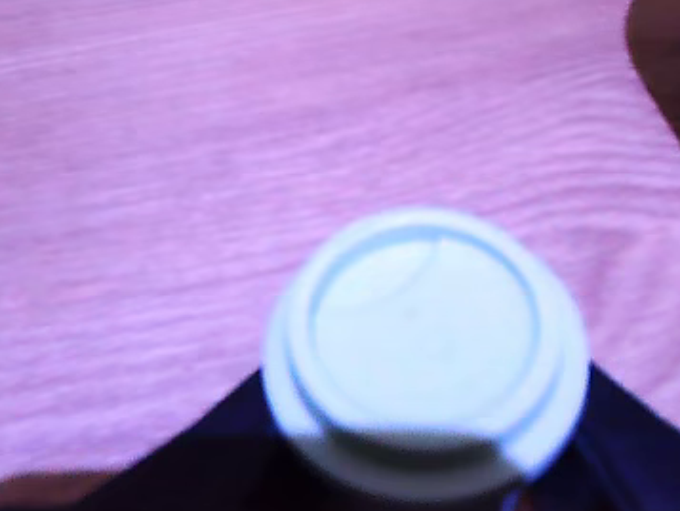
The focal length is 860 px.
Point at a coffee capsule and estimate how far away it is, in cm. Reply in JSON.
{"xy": [425, 344], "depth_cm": 9.2}
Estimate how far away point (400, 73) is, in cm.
18.8
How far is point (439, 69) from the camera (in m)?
0.19
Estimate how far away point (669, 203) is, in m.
0.17
